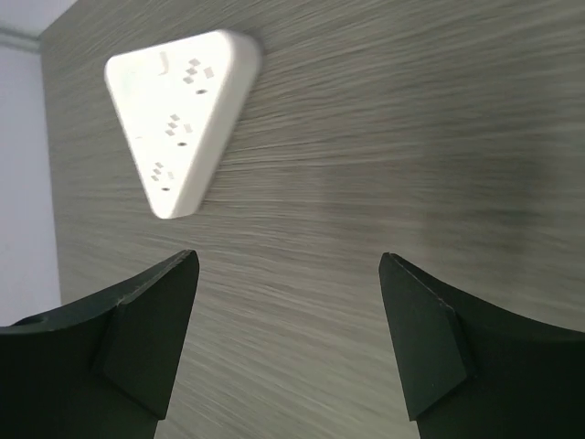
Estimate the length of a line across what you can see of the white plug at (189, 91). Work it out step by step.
Real span ≈ 9.6 cm
Edge pixels: (177, 41), (211, 179)
Span in the image = √((211 - 177)² + (179 - 41)²) = 142 px
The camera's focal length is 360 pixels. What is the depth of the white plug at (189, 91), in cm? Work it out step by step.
Distance = focal length × real span / span in the image = 360 × 9.6 / 142 = 24.3 cm
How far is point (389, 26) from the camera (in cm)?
17.6
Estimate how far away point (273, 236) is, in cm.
24.3
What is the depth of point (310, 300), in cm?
22.8
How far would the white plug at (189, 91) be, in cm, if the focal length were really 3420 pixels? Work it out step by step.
Distance = focal length × real span / span in the image = 3420 × 9.6 / 142 = 231.2 cm
